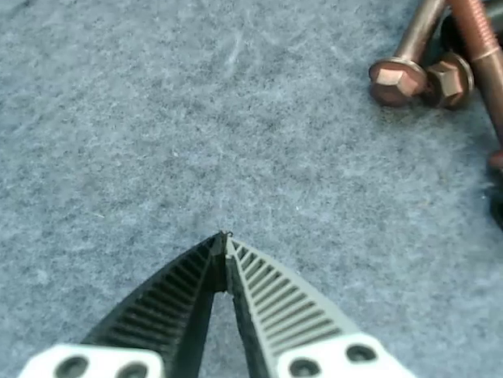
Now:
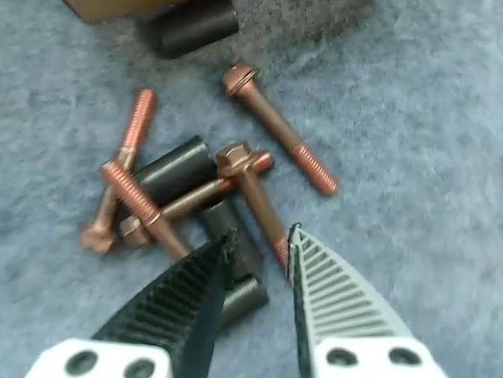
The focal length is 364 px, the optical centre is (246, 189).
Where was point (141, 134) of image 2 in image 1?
out of view
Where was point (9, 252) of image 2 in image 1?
[276, 95]
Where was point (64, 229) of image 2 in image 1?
[343, 78]
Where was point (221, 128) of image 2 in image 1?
out of view
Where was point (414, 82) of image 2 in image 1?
out of view
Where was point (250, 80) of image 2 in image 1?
out of view
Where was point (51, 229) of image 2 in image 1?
[328, 76]
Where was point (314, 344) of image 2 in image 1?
on the gripper
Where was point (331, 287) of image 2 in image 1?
on the gripper
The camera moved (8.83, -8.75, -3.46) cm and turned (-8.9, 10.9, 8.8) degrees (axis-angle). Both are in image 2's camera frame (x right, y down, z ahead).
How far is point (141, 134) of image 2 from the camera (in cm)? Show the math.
Match in image 1: out of view, so can't triangulate
Depth by eye ≈ 17.1 cm
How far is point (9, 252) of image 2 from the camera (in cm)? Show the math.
Match in image 1: (276, 95)
Lens distortion: small
With the camera's turn undone = (276, 95) rotated by (8.9, -10.9, -8.8) degrees = (186, 33)
Parallax in y = 33 - 252 = -219 px
Pixels from centre = 33 - 189 = -156 px
Depth = (focal length × move down - pixels from centre × move ahead) / parallax = (364 × (-8.75) - (-156) × (-3.46)) / (-219) = (-3185 - 539.76) / (-219) = -3724.76 / (-219) = 17.0 cm
